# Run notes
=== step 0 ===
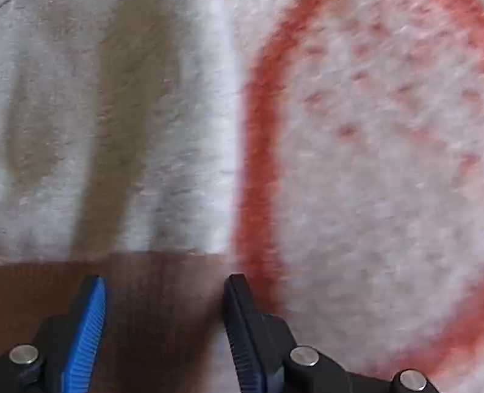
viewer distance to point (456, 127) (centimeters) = 10.9
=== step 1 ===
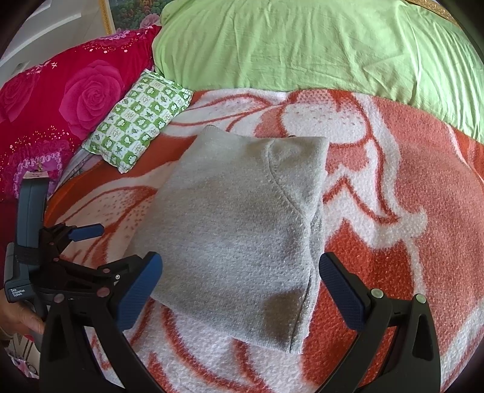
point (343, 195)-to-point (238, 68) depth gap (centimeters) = 16.4
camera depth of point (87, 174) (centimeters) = 48.3
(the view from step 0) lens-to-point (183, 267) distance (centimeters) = 11.6
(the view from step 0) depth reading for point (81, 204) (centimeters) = 14.3
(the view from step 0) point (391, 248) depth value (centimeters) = 10.7
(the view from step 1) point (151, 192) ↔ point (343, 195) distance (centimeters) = 36.1
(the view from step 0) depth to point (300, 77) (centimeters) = 13.3
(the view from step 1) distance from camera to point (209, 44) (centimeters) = 37.6
